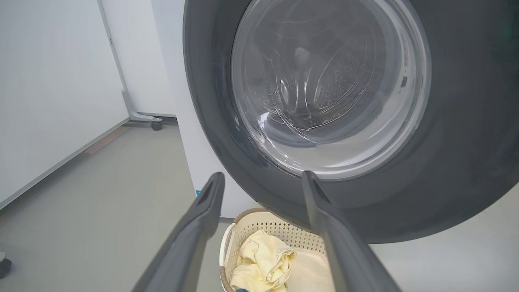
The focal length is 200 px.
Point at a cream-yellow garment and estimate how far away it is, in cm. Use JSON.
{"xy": [264, 263], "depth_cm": 44.5}
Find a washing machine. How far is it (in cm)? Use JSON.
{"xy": [357, 90], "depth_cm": 42.2}
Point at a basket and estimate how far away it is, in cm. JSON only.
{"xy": [310, 274], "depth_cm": 52.3}
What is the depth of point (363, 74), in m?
0.40
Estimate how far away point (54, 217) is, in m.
0.67
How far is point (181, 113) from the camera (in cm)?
46.0
